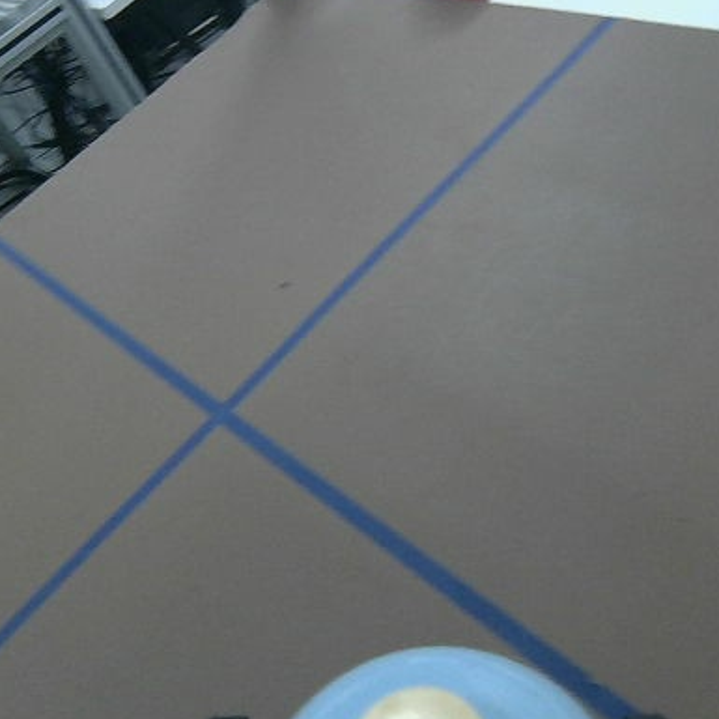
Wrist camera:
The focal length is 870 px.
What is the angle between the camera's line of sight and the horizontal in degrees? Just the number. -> 46
